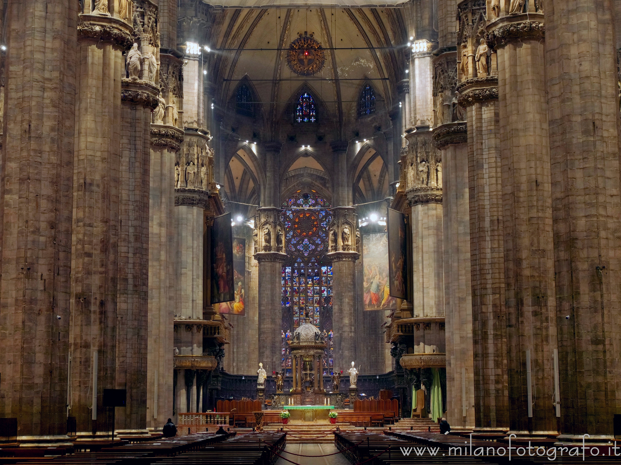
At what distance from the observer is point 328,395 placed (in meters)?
53.8

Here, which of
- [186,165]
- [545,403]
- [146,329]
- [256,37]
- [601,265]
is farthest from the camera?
[256,37]

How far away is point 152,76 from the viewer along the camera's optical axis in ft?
98.4

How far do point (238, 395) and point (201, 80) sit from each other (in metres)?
25.8

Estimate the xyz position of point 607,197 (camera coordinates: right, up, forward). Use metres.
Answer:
(6.06, 0.71, 18.16)

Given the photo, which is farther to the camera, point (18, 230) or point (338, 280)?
point (338, 280)

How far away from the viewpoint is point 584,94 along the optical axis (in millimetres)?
18408

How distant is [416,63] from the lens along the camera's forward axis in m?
47.5

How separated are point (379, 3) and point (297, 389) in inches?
905

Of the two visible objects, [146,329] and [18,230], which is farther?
[146,329]

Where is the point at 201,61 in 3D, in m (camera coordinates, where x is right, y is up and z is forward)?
(-5.79, 9.12, 47.25)

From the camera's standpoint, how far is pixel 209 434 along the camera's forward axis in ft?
97.1

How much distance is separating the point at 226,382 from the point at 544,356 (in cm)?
4025

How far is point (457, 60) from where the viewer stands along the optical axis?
34.0m

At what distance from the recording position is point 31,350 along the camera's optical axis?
718 inches

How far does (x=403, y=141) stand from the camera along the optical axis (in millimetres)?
56346

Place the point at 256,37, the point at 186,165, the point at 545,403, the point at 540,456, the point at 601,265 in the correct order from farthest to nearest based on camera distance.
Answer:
1. the point at 256,37
2. the point at 186,165
3. the point at 545,403
4. the point at 601,265
5. the point at 540,456

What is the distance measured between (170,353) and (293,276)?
110ft

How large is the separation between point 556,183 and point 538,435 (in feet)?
25.0

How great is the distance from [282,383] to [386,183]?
19876 mm

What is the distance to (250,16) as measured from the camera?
6147 centimetres

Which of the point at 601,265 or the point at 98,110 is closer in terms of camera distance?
the point at 601,265

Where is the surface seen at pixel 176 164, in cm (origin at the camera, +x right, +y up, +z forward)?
(-688, 350, 4559)
